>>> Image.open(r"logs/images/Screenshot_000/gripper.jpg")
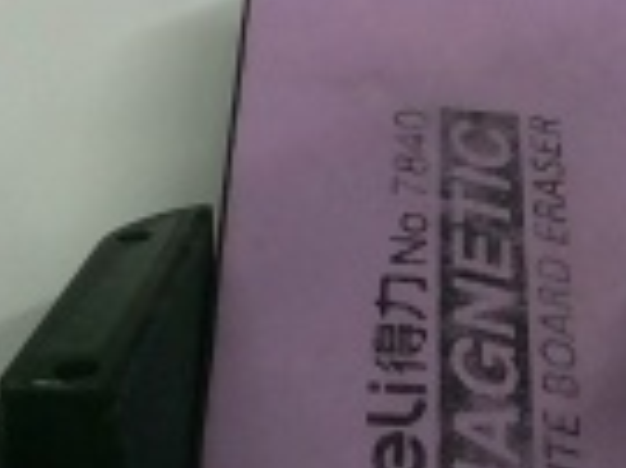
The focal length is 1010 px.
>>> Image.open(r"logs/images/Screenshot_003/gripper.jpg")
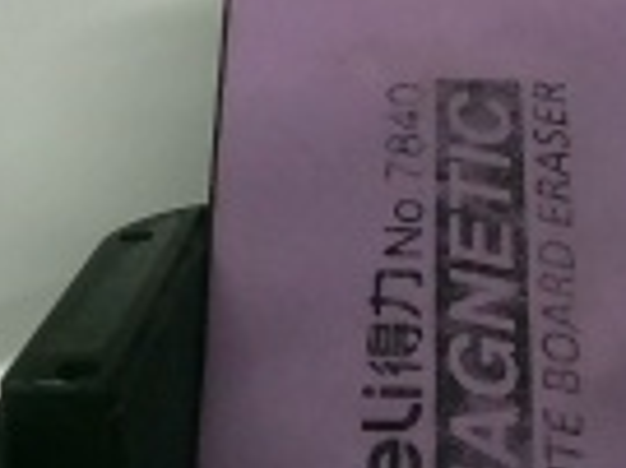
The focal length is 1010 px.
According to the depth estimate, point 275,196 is 3 inches from the camera.
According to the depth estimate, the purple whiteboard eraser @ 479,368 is 3 inches from the camera.
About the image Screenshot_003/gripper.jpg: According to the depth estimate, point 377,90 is 4 inches from the camera.
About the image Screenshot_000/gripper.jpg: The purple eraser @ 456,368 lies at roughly 3 inches from the camera.
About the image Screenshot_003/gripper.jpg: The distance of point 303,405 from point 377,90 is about 1 inch.
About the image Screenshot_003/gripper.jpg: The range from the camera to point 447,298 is 3 inches.
